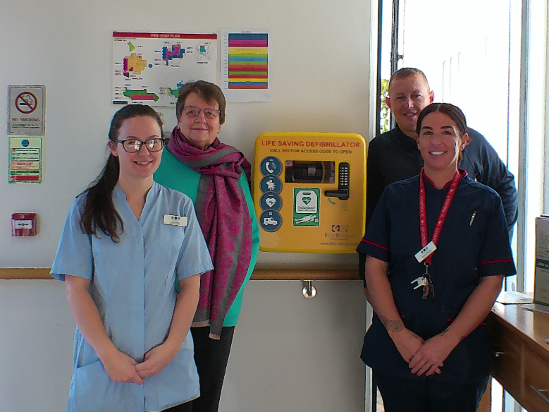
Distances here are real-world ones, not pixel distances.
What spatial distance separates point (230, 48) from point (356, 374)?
1.50m

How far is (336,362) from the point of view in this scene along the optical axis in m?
2.73

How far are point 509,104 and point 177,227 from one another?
1.83 meters

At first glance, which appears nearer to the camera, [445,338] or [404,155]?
[445,338]

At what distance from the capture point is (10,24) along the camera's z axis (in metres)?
2.74

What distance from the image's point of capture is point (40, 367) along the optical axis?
273 cm

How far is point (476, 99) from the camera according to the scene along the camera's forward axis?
138 inches

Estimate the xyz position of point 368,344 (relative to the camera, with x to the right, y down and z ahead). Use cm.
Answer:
(33, 48, 218)

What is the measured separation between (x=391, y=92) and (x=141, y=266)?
1235 millimetres

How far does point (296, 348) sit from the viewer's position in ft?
8.97

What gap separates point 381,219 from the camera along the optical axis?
2.18 m

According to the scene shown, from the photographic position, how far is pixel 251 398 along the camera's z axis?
273 cm

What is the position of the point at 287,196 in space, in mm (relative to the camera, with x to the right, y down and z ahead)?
(52, -36, 2549)

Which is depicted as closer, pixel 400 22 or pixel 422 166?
pixel 422 166

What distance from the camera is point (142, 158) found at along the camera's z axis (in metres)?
1.94

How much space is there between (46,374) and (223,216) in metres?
1.13

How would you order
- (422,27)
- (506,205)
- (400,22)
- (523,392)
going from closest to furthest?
(523,392) < (506,205) < (400,22) < (422,27)

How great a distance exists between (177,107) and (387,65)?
1107mm

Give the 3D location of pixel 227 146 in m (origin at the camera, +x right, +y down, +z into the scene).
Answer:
(-0.17, -0.22, 2.38)

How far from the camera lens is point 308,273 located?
8.50 ft

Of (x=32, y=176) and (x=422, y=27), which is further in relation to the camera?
(x=422, y=27)

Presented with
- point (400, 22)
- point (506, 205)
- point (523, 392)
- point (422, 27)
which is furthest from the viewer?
point (422, 27)

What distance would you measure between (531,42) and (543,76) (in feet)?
0.54
